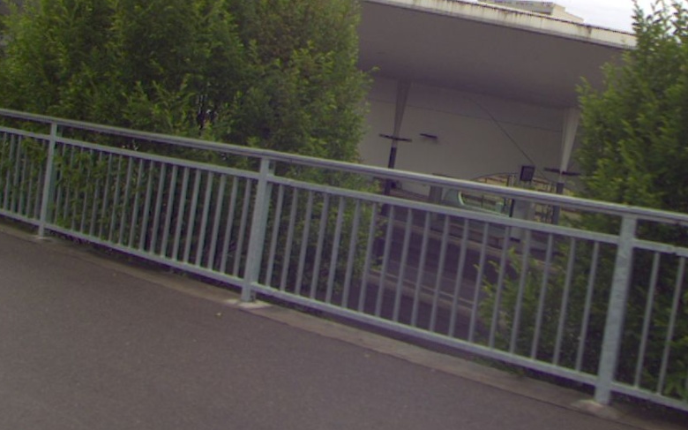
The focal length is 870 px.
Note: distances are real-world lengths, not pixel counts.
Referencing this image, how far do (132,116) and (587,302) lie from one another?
12.4ft

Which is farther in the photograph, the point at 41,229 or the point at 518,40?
the point at 518,40

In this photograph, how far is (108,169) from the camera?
6904 millimetres

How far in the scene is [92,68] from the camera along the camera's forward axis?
7.29 m

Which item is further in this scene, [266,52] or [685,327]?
[266,52]

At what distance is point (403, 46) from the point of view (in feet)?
58.3

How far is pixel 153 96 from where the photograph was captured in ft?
23.0

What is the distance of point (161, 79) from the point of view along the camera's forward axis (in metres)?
6.96

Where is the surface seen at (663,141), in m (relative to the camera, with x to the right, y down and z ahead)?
(1.75, -0.38, 4.64)

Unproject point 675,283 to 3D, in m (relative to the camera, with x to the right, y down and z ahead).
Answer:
(1.77, 0.35, 4.57)

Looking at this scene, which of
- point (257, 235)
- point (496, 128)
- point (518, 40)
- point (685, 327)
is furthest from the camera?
point (496, 128)

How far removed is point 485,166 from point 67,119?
46587 mm

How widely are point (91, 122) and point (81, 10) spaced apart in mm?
893

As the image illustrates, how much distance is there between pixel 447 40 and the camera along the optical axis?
1683cm

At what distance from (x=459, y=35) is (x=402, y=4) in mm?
1621

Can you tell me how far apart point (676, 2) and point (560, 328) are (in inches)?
95.3

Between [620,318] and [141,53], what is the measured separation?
4.28 metres

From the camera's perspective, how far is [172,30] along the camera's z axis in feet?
21.8

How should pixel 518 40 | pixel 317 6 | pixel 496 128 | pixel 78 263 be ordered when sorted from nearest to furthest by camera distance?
pixel 78 263 < pixel 317 6 < pixel 518 40 < pixel 496 128

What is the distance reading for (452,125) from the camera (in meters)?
53.9

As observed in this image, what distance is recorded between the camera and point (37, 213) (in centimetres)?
758

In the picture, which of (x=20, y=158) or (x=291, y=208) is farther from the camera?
(x=20, y=158)

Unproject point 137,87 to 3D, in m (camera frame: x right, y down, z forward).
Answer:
(-1.63, -0.97, 6.98)
